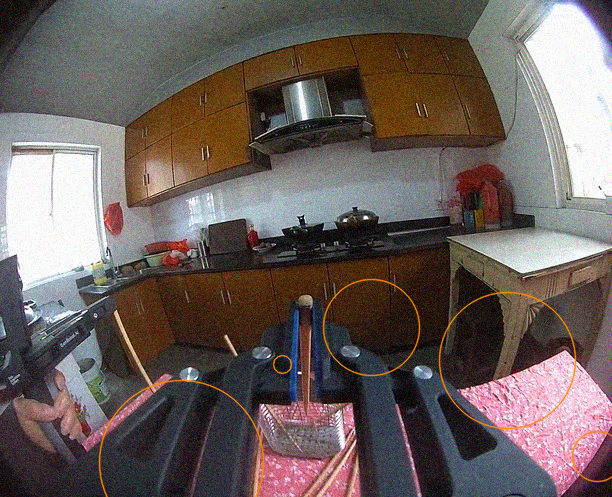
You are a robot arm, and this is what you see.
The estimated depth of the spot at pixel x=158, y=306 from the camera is 1.76 m.
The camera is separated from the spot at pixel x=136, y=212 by 2.15 m.
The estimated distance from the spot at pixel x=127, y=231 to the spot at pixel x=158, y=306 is 0.97 m.
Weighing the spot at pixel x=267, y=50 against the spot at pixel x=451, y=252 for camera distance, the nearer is the spot at pixel x=451, y=252.
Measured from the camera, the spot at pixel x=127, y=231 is 2.02 m away.
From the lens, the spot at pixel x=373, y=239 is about 1.67 m away.
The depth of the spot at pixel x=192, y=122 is 1.66 m.
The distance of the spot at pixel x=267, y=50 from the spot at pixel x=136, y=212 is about 2.15 m.
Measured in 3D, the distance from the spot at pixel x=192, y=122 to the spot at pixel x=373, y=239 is 1.80 m.
